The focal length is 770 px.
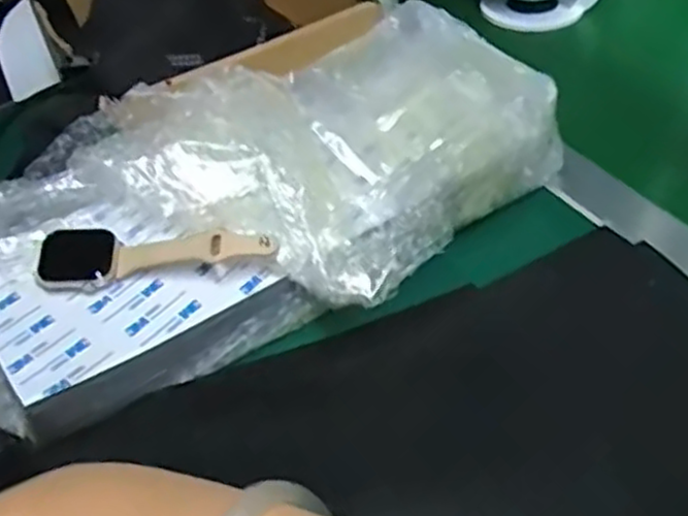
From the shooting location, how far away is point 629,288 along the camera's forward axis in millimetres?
461

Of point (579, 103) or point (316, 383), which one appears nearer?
point (316, 383)

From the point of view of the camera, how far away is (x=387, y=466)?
47.7 centimetres

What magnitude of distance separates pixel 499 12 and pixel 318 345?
0.40 meters

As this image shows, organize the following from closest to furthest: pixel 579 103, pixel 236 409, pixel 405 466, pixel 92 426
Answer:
1. pixel 92 426
2. pixel 236 409
3. pixel 405 466
4. pixel 579 103

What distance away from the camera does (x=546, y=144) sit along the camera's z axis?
0.48 metres

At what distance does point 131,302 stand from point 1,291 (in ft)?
0.24

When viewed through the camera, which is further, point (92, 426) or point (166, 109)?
point (166, 109)

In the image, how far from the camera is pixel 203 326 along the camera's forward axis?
1.285 ft

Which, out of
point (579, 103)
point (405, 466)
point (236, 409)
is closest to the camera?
point (236, 409)

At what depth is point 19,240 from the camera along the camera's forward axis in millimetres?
421

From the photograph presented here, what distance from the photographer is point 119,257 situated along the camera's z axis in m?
0.41

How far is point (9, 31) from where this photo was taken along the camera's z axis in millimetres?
598

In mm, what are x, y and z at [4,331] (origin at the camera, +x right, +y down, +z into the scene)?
(-173, 38, 384)

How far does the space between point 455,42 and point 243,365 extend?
24.7cm

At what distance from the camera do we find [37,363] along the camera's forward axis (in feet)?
1.21

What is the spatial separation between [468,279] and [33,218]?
0.25 m

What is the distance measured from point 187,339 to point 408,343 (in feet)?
0.43

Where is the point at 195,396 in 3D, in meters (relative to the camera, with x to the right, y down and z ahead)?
(-0.079, 0.074, 0.407)

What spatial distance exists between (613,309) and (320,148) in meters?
0.20

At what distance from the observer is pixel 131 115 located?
44.2 centimetres

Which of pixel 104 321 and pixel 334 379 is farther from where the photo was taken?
pixel 334 379

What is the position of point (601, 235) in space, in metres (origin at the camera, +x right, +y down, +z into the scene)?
(0.148, -0.013, 0.457)
